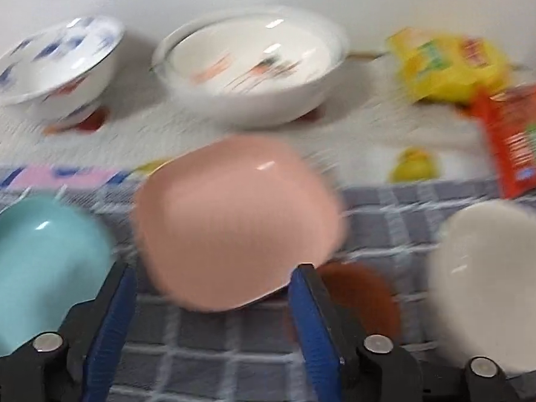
Prompt: Toward the red snack bag located at (533, 126) in the image: is the white bowl located at (62, 63) moved up or down? Format: JSON
Response: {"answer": "down"}

Prompt: Does the red snack bag located at (533, 126) have to move farther from or closer to the camera to get to the white bowl located at (62, 63)? Format: JSON
Response: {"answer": "farther"}

Prompt: Is the pink plate located at (224, 222) under 2 inches wide? Format: JSON
Response: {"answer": false}

Prompt: In camera depth, does carrying the pink plate located at (224, 222) to the white bowl located at (62, 63) take it farther from the lens or closer to the lens? Format: JSON
Response: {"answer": "farther"}

Prompt: State whether the pink plate located at (224, 222) lies to the right or left of the red snack bag located at (533, 126) as seen in the image. Format: JSON
Response: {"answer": "left"}

